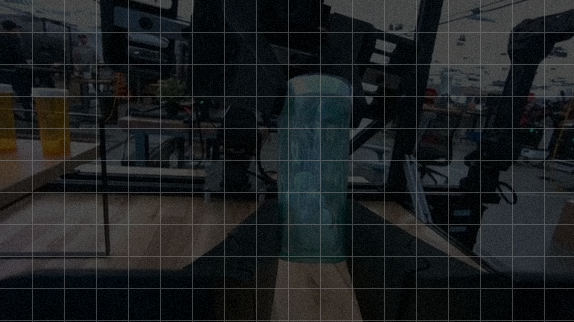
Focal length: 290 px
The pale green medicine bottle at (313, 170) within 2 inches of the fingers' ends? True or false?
true
